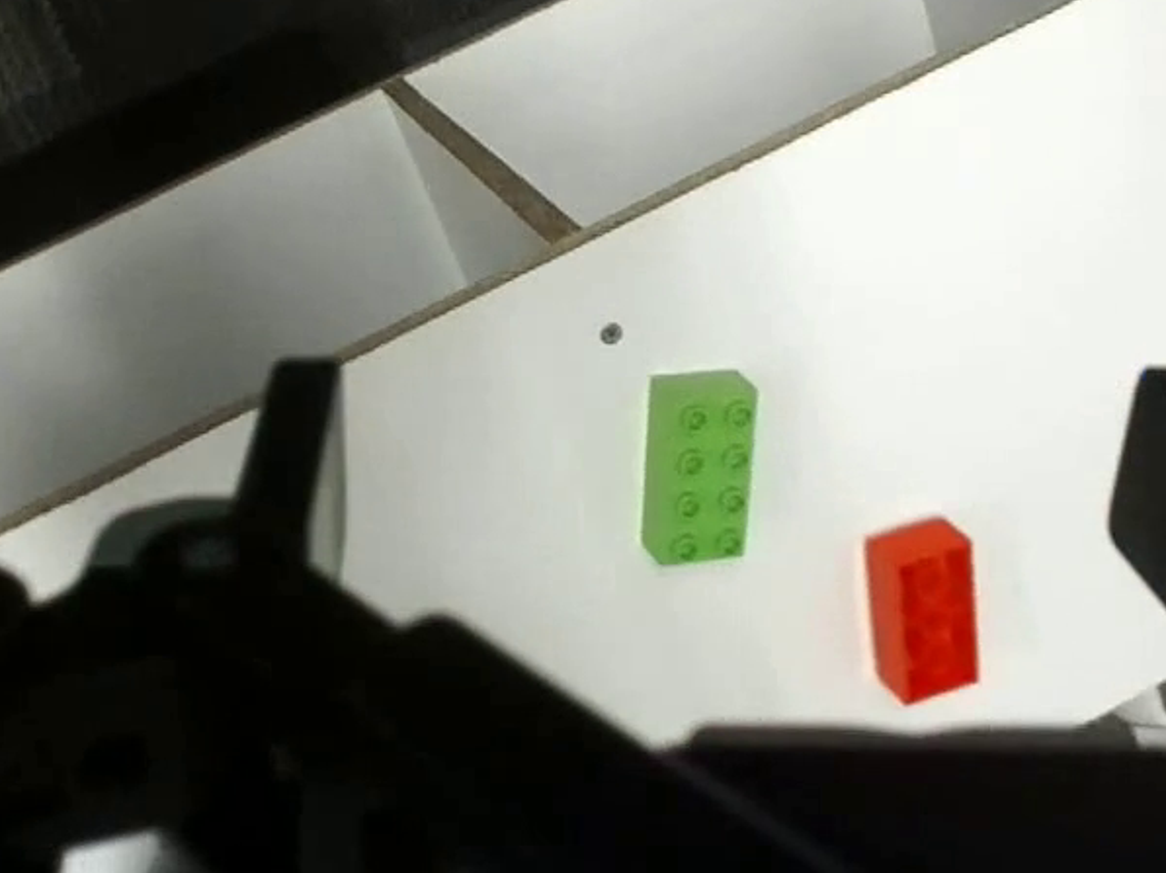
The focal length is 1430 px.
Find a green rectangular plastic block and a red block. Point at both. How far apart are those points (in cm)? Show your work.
Green rectangular plastic block: at (698, 463), depth: about 49.0 cm
Red block: at (922, 620), depth: about 52.1 cm
Difference in the image plane: about 10.5 cm
Depth difference = 52.1 - 49.0 = 3.1 cm
Total distance = sqrt(difference in the image plane^2 + depth difference^2) = sqrt(10.5^2 + 3.1^2) = 10.9 cm
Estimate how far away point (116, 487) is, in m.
0.469
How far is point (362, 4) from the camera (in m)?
1.244
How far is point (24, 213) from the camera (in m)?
1.216
